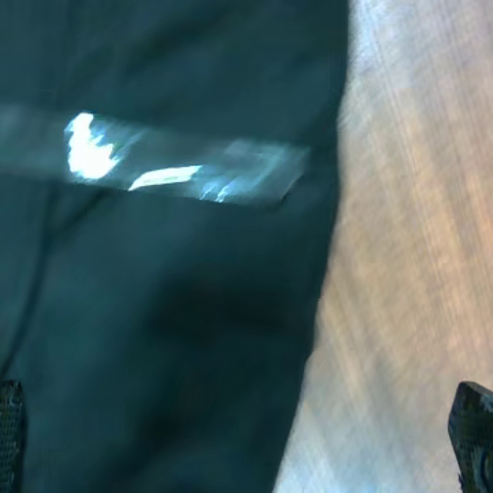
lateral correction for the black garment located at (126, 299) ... left
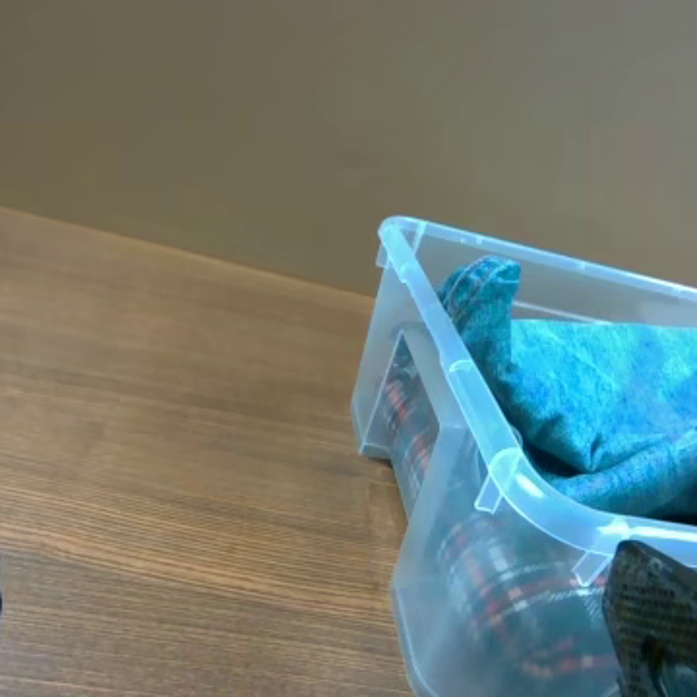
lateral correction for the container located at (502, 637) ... right
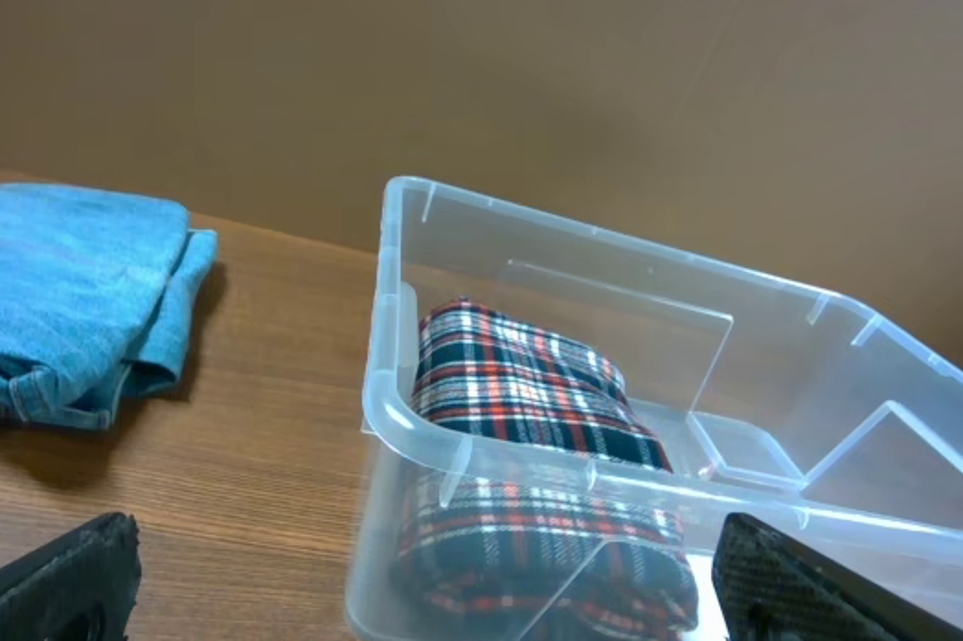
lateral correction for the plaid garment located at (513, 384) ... right
